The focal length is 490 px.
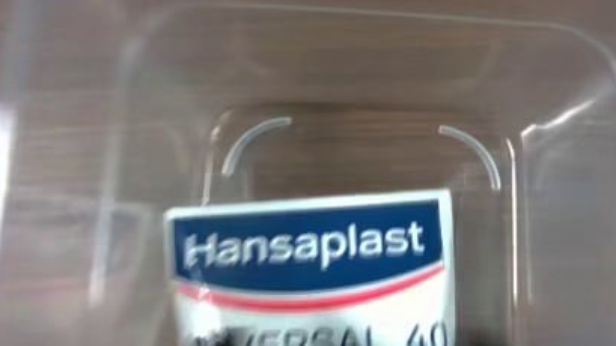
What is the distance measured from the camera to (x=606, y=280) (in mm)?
165

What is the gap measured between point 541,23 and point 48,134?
7.45 inches

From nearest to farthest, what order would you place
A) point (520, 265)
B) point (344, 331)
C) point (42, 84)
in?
1. point (344, 331)
2. point (520, 265)
3. point (42, 84)

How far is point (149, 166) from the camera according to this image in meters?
0.182

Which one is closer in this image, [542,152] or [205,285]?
[205,285]

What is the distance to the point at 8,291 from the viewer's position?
0.178m

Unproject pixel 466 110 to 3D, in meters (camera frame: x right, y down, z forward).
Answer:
(0.059, -0.023, 0.179)

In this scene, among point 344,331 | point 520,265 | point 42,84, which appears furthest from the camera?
point 42,84

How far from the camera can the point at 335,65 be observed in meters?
0.184

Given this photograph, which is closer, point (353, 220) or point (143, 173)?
point (353, 220)

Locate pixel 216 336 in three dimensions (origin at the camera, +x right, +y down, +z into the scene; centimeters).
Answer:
(-2.2, 4.0, 12.3)

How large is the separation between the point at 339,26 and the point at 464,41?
0.158 feet

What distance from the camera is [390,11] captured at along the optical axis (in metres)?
0.187

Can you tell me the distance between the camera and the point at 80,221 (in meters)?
0.180

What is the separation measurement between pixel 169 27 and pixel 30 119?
60 mm

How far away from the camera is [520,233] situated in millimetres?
170

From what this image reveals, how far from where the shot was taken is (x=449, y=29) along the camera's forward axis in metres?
0.184

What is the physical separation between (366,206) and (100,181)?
0.106 meters

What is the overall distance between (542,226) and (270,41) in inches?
4.81

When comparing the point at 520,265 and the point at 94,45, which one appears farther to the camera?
the point at 94,45

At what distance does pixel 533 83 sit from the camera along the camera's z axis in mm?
179

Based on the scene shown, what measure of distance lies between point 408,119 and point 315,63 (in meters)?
0.041

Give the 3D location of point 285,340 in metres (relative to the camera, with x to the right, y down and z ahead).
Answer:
(-0.005, 0.041, 0.120)
